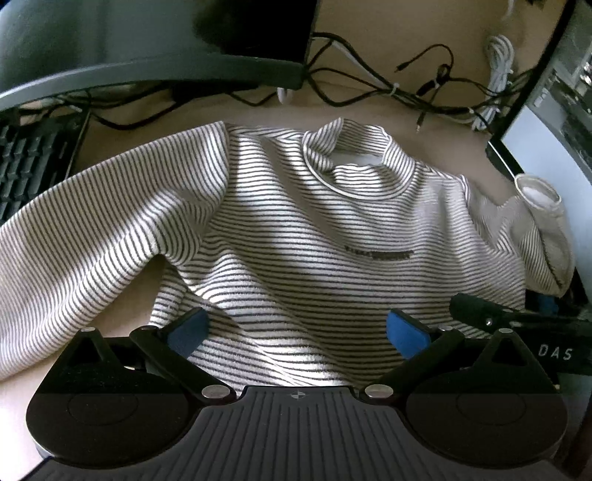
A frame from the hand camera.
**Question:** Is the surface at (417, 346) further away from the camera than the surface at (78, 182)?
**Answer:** no

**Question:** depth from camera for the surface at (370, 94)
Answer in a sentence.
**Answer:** The image puts the surface at (370, 94) at a depth of 12.4 in.

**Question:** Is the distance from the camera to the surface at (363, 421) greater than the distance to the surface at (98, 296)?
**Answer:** no

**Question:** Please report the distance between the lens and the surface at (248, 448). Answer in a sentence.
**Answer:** The camera's distance to the surface at (248, 448) comes out to 1.7 in.

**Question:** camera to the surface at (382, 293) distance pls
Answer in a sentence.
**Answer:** The surface at (382, 293) has a depth from the camera of 7.0 in.

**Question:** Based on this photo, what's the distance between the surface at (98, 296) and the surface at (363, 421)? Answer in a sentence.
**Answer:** As the crow flies, the surface at (98, 296) to the surface at (363, 421) is 5.8 in.

